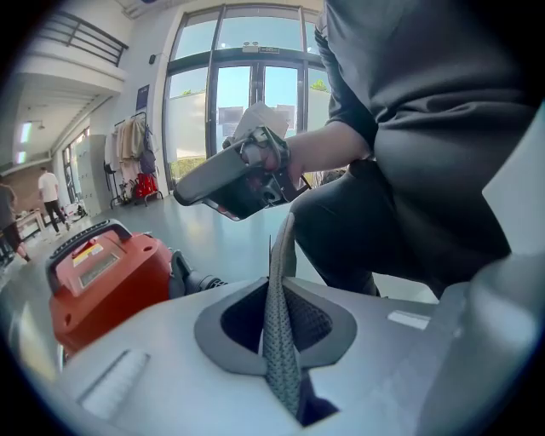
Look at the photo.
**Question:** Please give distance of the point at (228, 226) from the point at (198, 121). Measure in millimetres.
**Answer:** Somewhere around 2007 millimetres.

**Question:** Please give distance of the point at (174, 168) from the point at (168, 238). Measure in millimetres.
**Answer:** Somewhere around 1848 millimetres.

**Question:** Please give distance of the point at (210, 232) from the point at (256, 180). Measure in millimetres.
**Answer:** Somewhere around 1017 millimetres.

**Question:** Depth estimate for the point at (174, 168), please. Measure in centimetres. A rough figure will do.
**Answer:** The camera is 201 centimetres from the point at (174, 168).

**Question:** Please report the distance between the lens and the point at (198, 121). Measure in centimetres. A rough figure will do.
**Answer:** 174 centimetres or so.

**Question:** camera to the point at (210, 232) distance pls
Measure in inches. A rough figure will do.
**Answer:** I'd say 41 inches.

